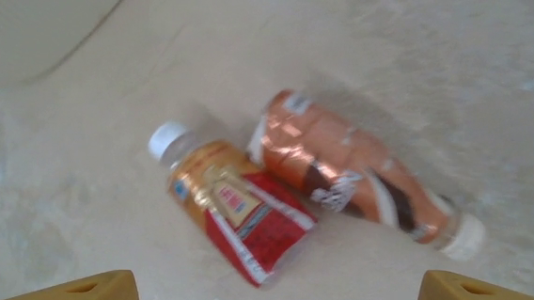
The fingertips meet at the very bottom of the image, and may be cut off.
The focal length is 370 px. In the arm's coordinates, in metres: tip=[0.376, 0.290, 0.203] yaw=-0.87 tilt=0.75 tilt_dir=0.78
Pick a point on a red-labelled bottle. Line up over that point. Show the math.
Red-labelled bottle: at (227, 203)
Spot straight below the gripper: (298, 269)
Offset right in the picture ≈ -0.042 m
Offset up in the picture ≈ 0.040 m
Picture right, in the arm's axes = (cos(yaw), sin(yaw)) = (cos(-0.87), sin(-0.87)) = (0.645, -0.764)
Picture up, in the arm's axes = (-sin(yaw), cos(yaw)) = (0.764, 0.645)
Move = offset right · picture right + offset up · picture up = -0.042 · (0.645, -0.764) + 0.040 · (0.764, 0.645) = (0.003, 0.058) m
Target = tip + move = (0.376, 0.290) + (0.003, 0.058) = (0.379, 0.348) m
Distance to move = √(0.003² + 0.058²) = 0.058 m
Already lined up (within 0.02 m)? 0.058 ≥ 0.02, so no
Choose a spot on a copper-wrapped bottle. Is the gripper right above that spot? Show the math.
Copper-wrapped bottle: at (353, 174)
Spot straight below the gripper: (298, 269)
Offset right in the picture ≈ 0.036 m
Offset up in the picture ≈ 0.058 m
Picture right, in the arm's axes = (cos(yaw), sin(yaw)) = (cos(-0.87), sin(-0.87)) = (0.645, -0.764)
Picture up, in the arm's axes = (-sin(yaw), cos(yaw)) = (0.764, 0.645)
Move = offset right · picture right + offset up · picture up = 0.036 · (0.645, -0.764) + 0.058 · (0.764, 0.645) = (0.068, 0.010) m
Target = tip + move = (0.376, 0.290) + (0.068, 0.010) = (0.444, 0.300) m
Distance to move = √(0.068² + 0.010²) = 0.069 m
Lined up (within 0.02 m)? 0.069 ≥ 0.02, so no
